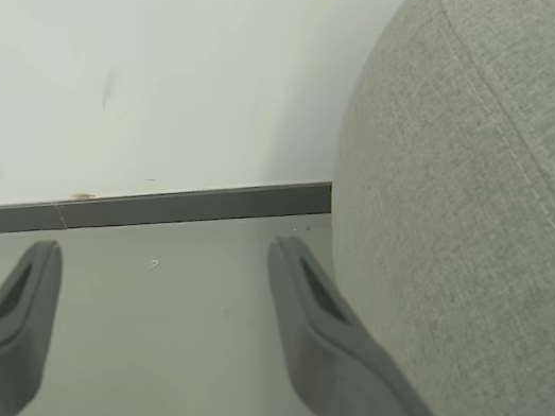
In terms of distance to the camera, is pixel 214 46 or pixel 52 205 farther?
pixel 52 205

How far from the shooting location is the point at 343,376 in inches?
3.18

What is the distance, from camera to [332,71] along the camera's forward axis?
491mm

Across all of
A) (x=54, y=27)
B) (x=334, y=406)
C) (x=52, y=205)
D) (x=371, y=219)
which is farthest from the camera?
(x=52, y=205)

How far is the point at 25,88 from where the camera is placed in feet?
1.55

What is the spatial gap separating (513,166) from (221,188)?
1.354ft

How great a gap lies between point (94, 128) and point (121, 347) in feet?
0.74

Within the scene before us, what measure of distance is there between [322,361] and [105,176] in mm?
520

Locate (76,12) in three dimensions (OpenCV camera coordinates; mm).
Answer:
(-164, -166, 422)

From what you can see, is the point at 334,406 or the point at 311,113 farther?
the point at 311,113

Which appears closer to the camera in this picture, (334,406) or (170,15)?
(334,406)

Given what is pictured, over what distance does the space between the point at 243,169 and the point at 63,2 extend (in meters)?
0.25

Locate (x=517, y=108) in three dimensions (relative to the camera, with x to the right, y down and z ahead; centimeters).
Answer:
(8.1, -3.4, 21.1)

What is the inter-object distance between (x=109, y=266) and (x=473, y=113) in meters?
0.45

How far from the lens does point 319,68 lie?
19.22 inches

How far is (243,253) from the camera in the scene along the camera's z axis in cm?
59.3

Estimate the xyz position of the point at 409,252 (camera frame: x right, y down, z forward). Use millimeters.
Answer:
(54, 19, 242)

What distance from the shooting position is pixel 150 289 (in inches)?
22.00

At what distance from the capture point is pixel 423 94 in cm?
25.8

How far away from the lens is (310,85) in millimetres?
499

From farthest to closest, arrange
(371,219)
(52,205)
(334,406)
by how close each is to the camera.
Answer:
(52,205) > (371,219) > (334,406)

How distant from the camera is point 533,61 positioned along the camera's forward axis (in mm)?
219

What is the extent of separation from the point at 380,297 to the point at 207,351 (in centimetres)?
28.3
